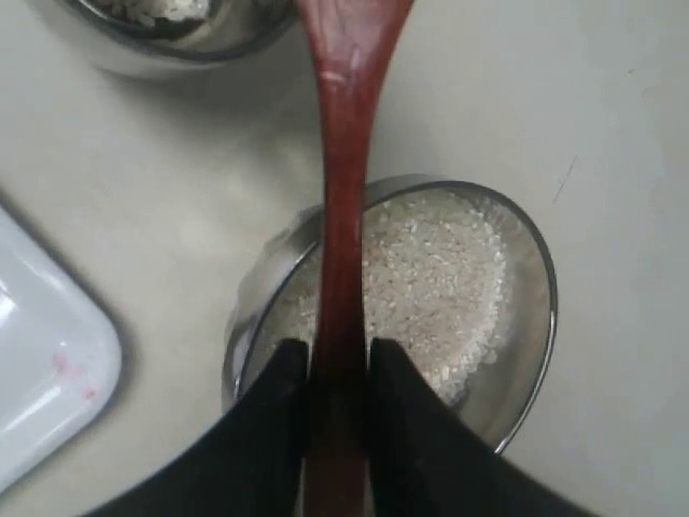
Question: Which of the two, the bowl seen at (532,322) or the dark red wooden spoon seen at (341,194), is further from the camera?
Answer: bowl

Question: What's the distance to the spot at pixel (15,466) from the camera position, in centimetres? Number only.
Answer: 18.9

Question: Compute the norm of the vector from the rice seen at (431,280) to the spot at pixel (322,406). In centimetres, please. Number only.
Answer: 12.8

